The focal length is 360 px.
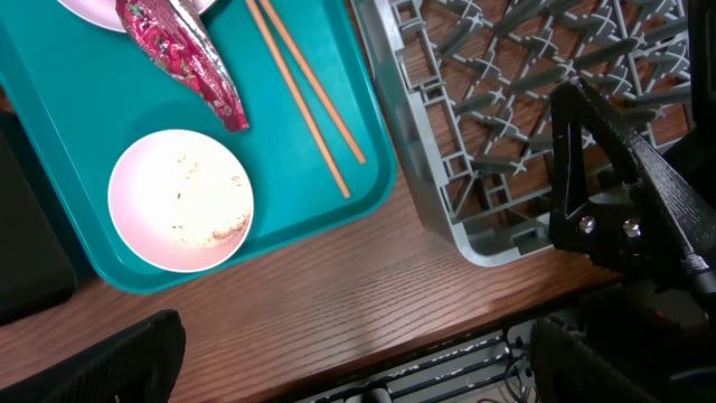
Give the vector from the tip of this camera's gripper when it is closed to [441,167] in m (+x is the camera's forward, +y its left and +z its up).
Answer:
(0.154, -0.057, 0.058)

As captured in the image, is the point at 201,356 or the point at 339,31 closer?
the point at 339,31

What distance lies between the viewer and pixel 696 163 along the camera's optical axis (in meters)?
0.18

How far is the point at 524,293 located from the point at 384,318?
0.15 meters

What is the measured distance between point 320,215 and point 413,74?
0.16 metres

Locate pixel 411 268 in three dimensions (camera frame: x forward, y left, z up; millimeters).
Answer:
(367, -52, -66)

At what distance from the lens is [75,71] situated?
1.068 ft

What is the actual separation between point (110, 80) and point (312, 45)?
187mm

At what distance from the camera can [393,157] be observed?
334mm

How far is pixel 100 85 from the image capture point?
0.33m

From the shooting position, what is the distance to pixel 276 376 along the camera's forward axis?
0.38 meters

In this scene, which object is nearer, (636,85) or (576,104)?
(576,104)

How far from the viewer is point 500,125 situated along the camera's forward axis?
0.32 meters

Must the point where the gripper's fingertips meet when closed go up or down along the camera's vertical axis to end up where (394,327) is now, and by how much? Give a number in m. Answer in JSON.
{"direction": "down", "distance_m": 0.095}

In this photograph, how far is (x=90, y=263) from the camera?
1.111 feet

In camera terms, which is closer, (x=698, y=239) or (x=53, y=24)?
(x=698, y=239)

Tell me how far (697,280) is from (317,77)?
29.5 centimetres

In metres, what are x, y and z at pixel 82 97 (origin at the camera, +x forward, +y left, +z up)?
(0.329, 0.254, 0.096)

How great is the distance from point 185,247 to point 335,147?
0.17m

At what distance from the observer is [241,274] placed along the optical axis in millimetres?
363

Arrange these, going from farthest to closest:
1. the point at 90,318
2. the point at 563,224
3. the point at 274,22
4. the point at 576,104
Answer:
the point at 90,318
the point at 274,22
the point at 563,224
the point at 576,104

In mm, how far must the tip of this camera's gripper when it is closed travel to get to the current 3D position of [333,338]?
301

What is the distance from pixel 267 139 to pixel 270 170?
2.9cm

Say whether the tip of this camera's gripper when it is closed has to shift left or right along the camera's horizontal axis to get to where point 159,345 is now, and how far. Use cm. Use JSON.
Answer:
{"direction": "left", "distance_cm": 4.5}

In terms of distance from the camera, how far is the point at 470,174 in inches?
13.07

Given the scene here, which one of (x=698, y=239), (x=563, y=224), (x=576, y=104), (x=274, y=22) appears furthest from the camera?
(x=274, y=22)

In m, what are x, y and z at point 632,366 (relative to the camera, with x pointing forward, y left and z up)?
(0.066, -0.050, -0.030)
